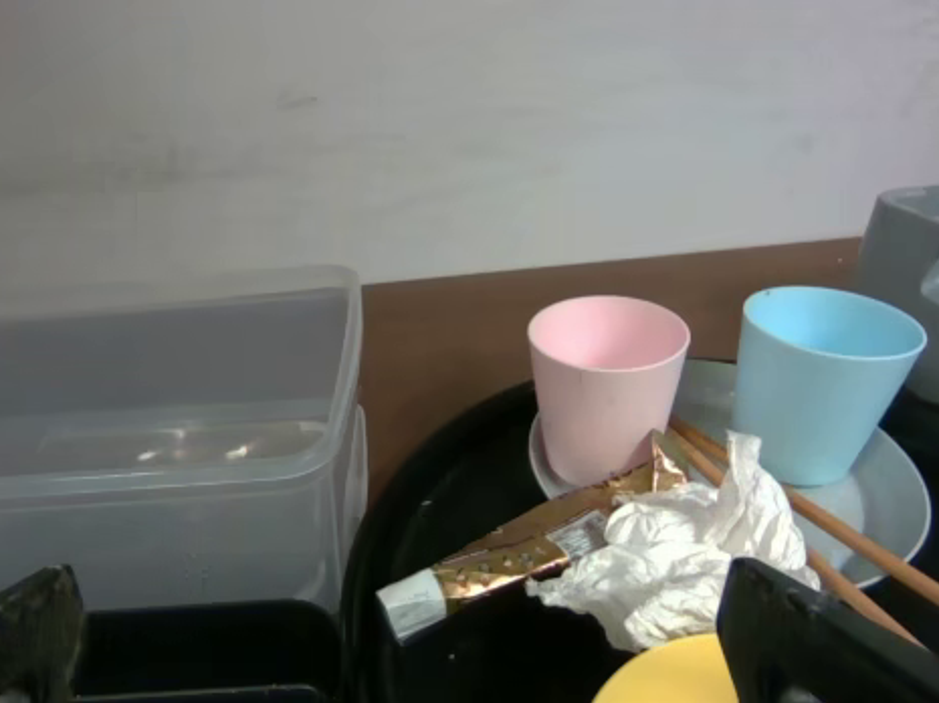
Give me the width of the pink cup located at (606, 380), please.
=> ~6.6 centimeters
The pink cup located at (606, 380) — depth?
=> ~30.1 centimeters
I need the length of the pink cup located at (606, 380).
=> ~9.6 centimeters
